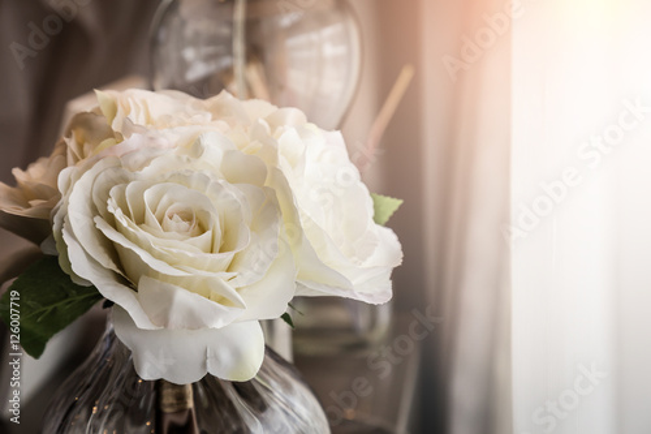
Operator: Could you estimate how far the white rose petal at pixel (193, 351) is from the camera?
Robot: I'd say 15.4 in.
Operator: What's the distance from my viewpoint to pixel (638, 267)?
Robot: Looks like 22.3 in.
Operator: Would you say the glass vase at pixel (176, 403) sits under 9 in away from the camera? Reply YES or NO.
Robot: NO
